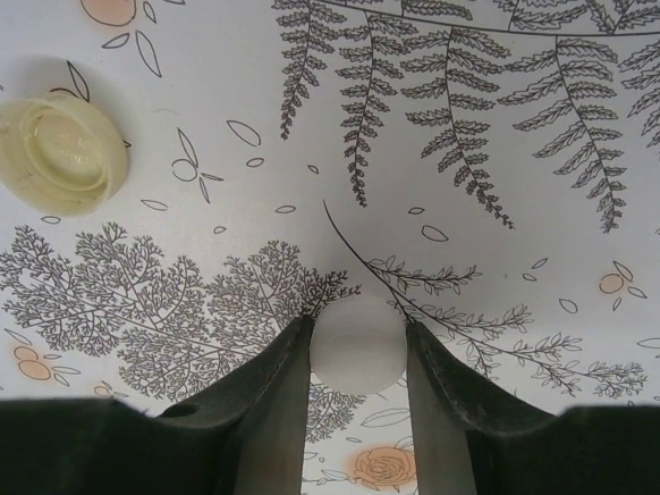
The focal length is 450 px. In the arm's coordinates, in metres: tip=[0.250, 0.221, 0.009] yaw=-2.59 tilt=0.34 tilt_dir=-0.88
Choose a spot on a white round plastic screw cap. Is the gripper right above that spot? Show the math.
White round plastic screw cap: pixel (360, 353)
Where the gripper would land: (359, 328)
Error right in the picture ≈ 0.001 m
Error up in the picture ≈ 0.000 m
Picture right, in the arm's axes = (cos(yaw), sin(yaw)) = (cos(-2.59), sin(-2.59)) = (-0.852, -0.524)
Picture up, in the arm's axes = (-sin(yaw), cos(yaw)) = (0.524, -0.852)
Move = error right × picture right + error up × picture up = 0.001 × (-0.852, -0.524) + 0.000 × (0.524, -0.852) = (-0.001, -0.001) m
Goal = tip + move = (0.250, 0.221) + (-0.001, -0.001) = (0.249, 0.220) m
Length of the move = √((-0.001)² + (-0.001)²) = 0.001 m
Lined up (within 0.02 m)? 0.001 < 0.02, so yes
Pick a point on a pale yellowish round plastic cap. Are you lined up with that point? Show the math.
Pale yellowish round plastic cap: pixel (60, 153)
Where the gripper would land: (359, 328)
Error right in the picture ≈ -0.083 m
Error up in the picture ≈ 0.058 m
Picture right, in the arm's axes = (cos(yaw), sin(yaw)) = (cos(-2.59), sin(-2.59)) = (-0.852, -0.524)
Picture up, in the arm's axes = (-sin(yaw), cos(yaw)) = (0.524, -0.852)
Move = error right × picture right + error up × picture up = -0.083 × (-0.852, -0.524) + 0.058 × (0.524, -0.852) = (0.101, -0.006) m
Goal = tip + move = (0.250, 0.221) + (0.101, -0.006) = (0.351, 0.215) m
Length of the move = √(0.101² + (-0.006)²) = 0.101 m
Lined up (within 0.02 m)? 0.101 ≥ 0.02, so no
